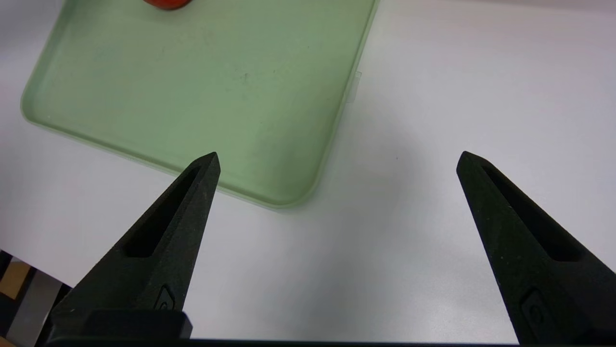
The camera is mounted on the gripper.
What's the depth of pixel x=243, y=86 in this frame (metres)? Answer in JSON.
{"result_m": 0.310}
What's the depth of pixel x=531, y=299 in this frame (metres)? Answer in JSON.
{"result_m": 0.073}
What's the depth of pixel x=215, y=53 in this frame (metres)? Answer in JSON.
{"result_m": 0.326}
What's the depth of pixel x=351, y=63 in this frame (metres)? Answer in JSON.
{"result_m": 0.287}
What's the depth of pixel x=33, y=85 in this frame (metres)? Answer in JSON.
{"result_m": 0.378}
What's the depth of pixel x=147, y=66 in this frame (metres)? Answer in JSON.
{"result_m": 0.345}
